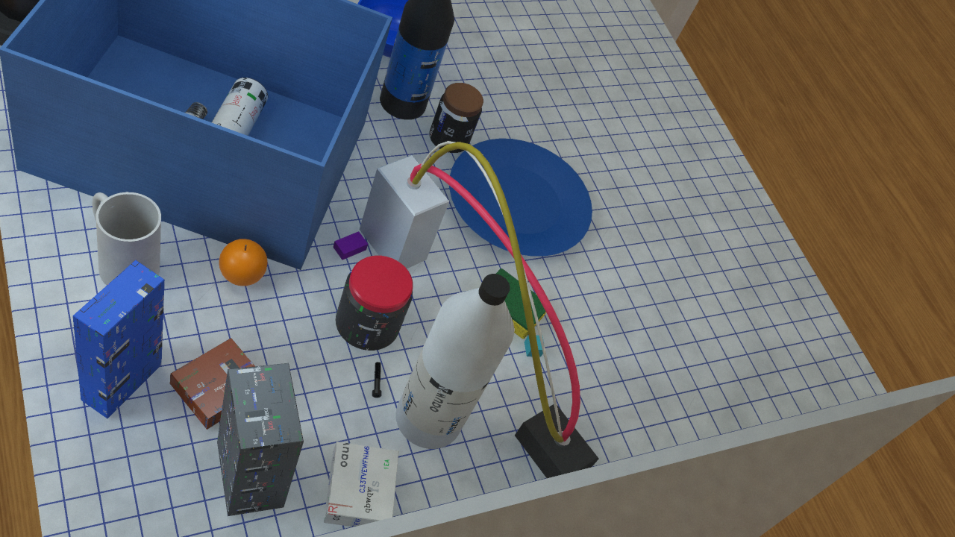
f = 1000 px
Estimate how far from the lens the box seen at (x=258, y=438) is. Tell me briefly. The depth is 1.02 m.
Estimate how far from the lens the bottle seen at (x=456, y=364) is. Tell me briefly. The depth is 1.11 m.
Estimate how far from the lens the jar seen at (x=374, y=303) is. Tell me briefly. The depth is 1.25 m.
Estimate how far from the lens point (x=800, y=500) is. Tell me briefly. The depth is 1.71 m.
Estimate how far from the lens point (x=110, y=28) is. Tell me briefly. The depth is 1.48 m.
